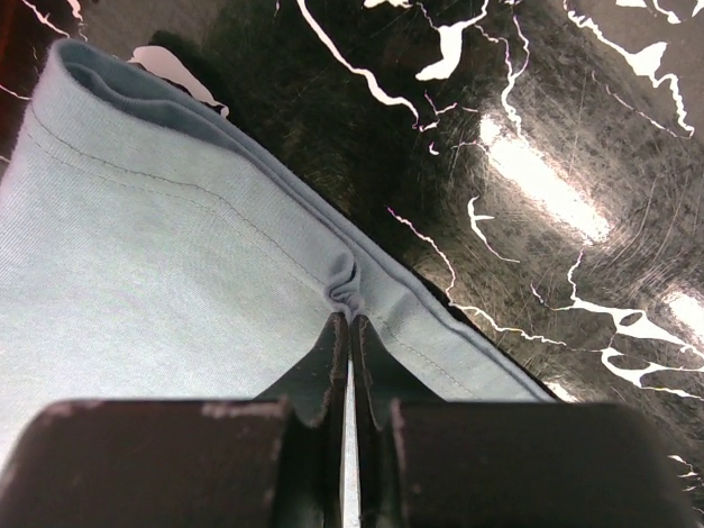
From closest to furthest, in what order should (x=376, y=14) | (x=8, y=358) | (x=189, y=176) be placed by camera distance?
1. (x=376, y=14)
2. (x=189, y=176)
3. (x=8, y=358)

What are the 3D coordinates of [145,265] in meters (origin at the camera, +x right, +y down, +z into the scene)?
(-0.072, 0.001, 0.154)

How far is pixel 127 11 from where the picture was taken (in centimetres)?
12.1

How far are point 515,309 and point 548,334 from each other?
0.053 ft

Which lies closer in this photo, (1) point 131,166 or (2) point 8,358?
(1) point 131,166

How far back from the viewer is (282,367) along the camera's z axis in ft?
0.582

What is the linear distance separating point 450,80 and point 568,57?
1.18 inches

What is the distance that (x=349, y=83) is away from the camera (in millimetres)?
122

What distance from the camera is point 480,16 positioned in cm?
11.0

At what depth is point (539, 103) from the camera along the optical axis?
118mm

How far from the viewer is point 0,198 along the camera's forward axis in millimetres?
137

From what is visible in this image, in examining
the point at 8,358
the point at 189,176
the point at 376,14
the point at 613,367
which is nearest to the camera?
the point at 376,14

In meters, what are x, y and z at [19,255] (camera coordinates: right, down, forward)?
(-0.114, -0.003, 0.149)

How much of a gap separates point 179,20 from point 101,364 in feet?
0.460

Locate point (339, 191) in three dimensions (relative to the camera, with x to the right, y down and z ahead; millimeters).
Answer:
(-4, -23, 139)

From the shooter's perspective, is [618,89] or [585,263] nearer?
[618,89]

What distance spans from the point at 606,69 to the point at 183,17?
113 millimetres

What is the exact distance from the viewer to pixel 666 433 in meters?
0.170

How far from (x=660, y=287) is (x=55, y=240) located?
0.200 metres

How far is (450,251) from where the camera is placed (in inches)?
5.67

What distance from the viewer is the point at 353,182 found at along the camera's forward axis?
137 millimetres

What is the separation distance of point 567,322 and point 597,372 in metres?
0.027

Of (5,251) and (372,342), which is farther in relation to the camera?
(5,251)
